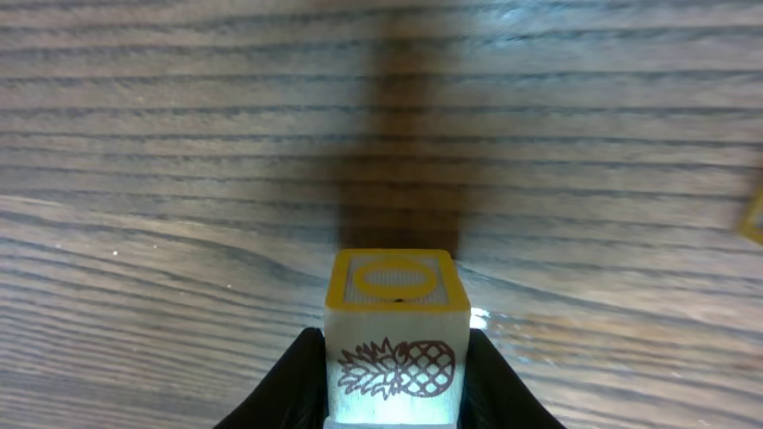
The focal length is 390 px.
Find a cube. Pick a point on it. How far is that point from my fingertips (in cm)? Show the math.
Where the fingertips would meet: pixel (378, 352), depth ~ 9.5 cm
Cube: pixel (398, 308), depth ~ 8.0 cm
Ahead = object depth - fingertip depth = 8.0 - 9.5 = -1.5 cm
Right of the fingertips ~ 0.4 cm
Down from the fingertips ~ -1.5 cm
Total distance = sqrt(ahead**2 + right**2 + down**2) = sqrt((-1.5)**2 + 0.4**2 + (-1.5)**2) = 2.2 cm
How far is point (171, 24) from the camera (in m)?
0.10
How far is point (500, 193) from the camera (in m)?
0.11
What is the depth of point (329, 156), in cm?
10.6
